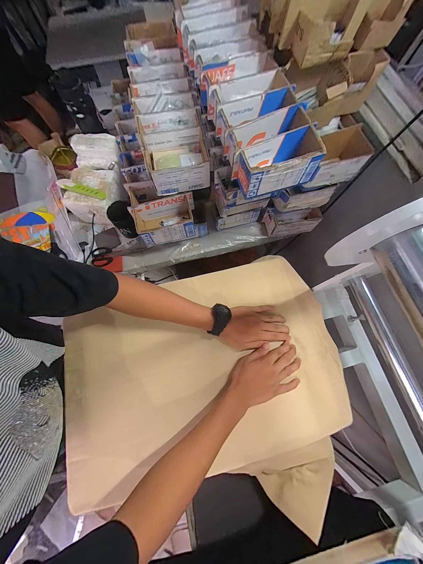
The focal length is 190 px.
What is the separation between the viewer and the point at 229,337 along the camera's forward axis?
0.403m

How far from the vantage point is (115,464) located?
362mm

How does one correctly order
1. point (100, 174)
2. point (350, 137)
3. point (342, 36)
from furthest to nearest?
point (100, 174)
point (350, 137)
point (342, 36)

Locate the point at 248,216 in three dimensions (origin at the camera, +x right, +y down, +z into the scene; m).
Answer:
(0.125, -0.222, 0.624)

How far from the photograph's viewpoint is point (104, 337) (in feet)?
1.424

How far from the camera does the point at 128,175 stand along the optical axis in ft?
1.873

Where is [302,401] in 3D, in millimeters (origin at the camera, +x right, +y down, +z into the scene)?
(193, 252, 390)

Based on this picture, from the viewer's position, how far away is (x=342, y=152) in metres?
0.521

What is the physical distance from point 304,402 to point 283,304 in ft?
0.698

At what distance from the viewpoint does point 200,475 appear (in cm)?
28.6

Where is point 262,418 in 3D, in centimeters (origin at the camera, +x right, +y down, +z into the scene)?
(10.4, 28.0, 38.0)

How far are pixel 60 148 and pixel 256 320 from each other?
919 mm

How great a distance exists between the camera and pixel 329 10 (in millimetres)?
356

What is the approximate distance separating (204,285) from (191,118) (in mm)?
465

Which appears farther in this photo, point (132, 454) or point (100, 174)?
point (100, 174)

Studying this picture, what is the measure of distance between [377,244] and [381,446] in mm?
956

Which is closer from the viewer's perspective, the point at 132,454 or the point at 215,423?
the point at 215,423

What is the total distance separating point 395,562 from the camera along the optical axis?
28.2 cm

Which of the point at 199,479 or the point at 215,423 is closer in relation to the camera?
the point at 199,479

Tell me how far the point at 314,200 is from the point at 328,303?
1.023 ft

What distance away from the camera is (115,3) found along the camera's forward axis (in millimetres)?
1087

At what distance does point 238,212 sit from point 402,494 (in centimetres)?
84.5

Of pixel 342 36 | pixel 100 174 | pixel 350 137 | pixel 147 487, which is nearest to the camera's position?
pixel 147 487
